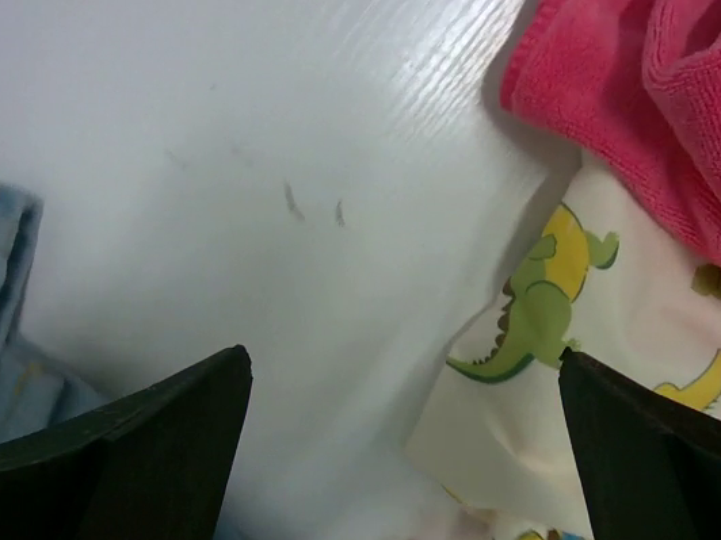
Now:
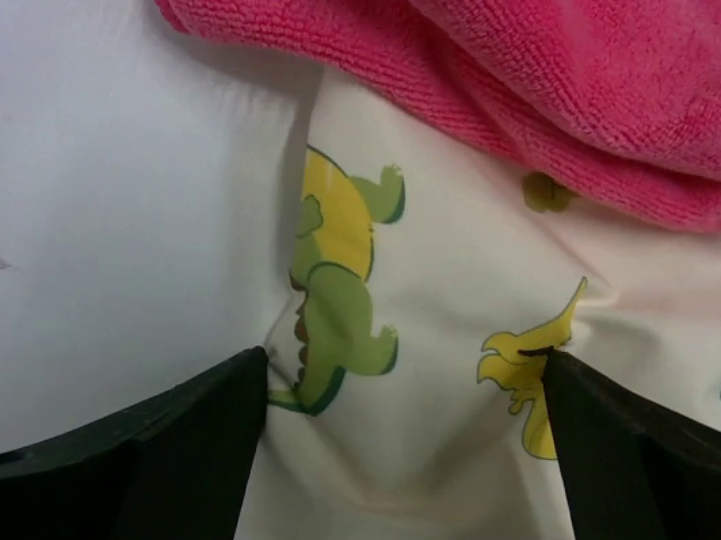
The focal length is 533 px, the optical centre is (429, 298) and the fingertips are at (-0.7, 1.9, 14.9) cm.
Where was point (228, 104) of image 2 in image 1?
[509, 161]
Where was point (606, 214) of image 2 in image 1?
out of view
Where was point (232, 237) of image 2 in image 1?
[475, 246]
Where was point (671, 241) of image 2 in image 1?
out of view
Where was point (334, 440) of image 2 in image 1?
[500, 406]
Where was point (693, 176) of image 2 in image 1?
out of view
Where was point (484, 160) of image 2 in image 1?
[674, 246]
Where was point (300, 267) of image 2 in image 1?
[521, 279]
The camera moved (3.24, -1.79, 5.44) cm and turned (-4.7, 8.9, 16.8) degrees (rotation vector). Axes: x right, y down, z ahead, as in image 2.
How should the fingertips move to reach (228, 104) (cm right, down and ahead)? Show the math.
Same point in image 1: (509, 161)
Lens distortion: small
With the camera's turn undone = (509, 161) rotated by (4.7, -8.9, -16.8) degrees = (378, 109)
Shift in x = 378 - 228 = 150 px
Pixels from centre = 378 - 429 = -51 px
Depth = (focal length · move right - pixels from centre · move ahead) / shift = (533 · 3.24 - (-51) · 5.44) / 150 = (1726.92 - (-277.44)) / 150 = 2004.36 / 150 = 13.4 cm
Right of the camera = (x - centre x) · depth / focal length = (228 - 429) · 13.4 / 533 = -5.1 cm
Down from the camera = (y - centre y) · depth / focal length = (104 - 298) · 13.4 / 533 = -4.9 cm
From the fingertips = (right, down, depth) - fingertips = (-5.1, -4.9, 13.4) - (-0.7, 1.9, 14.9) = (-4.4, -6.8, -1.5) cm
Would the fingertips close on that exact spot? no
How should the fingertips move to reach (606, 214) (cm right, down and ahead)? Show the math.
Same point in image 1: out of view, so can't triangulate
Estimated depth ≈ 14.6 cm
Right of the camera = (x - centre x) · depth / focal length = (606 - 429) · 14.6 / 533 = 4.8 cm
Down from the camera = (y - centre y) · depth / focal length = (214 - 298) · 14.6 / 533 = -2.3 cm
From the fingertips = (right, down, depth) - fingertips = (4.8, -2.3, 14.6) - (-0.7, 1.9, 14.9) = (5.5, -4.2, -0.3) cm
Would the fingertips close on that exact spot? no
